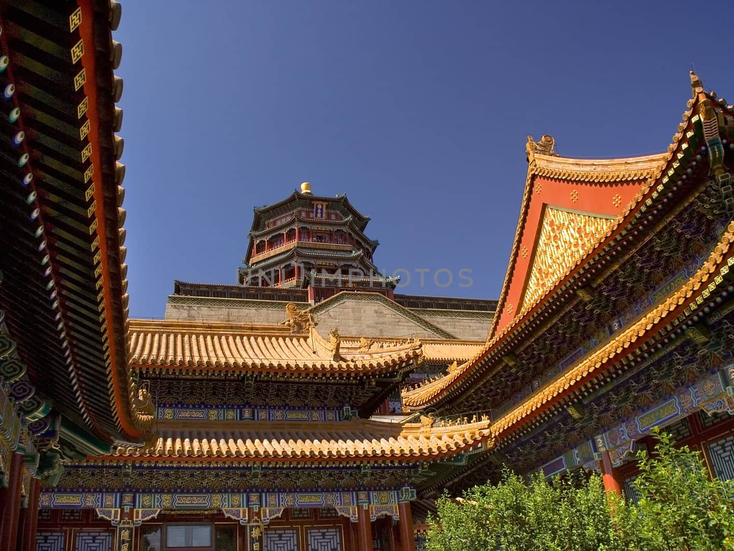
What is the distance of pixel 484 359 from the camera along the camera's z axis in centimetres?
1608

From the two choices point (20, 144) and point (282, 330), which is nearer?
point (20, 144)

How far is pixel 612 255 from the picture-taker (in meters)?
12.3

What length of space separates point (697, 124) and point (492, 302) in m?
40.1

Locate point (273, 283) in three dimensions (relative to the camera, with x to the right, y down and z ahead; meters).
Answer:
(-7.04, 0.62, 48.73)

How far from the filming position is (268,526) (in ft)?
45.8

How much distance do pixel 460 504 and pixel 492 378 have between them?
5.72m

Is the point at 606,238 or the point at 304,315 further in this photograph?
the point at 304,315

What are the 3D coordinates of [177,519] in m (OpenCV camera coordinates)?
(-4.01, 5.16, 13.71)

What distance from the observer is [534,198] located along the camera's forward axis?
60.7ft

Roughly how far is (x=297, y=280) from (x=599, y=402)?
35.9 m

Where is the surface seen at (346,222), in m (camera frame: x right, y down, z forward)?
(-1.58, -4.10, 50.79)

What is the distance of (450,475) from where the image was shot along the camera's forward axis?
15.9 meters

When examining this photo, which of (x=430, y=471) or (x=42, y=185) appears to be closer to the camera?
(x=42, y=185)

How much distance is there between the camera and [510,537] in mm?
9471

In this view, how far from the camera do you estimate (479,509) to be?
10159 millimetres

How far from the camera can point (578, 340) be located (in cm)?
1471

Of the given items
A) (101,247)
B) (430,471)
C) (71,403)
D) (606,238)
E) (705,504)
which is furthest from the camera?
(430,471)

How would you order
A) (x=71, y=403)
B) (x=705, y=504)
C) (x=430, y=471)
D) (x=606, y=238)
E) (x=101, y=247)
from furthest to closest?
(x=430, y=471), (x=606, y=238), (x=71, y=403), (x=705, y=504), (x=101, y=247)

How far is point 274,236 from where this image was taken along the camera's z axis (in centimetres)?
5047

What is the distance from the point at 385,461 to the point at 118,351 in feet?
27.2

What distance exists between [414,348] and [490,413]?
4.29m

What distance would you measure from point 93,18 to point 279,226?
4702 centimetres
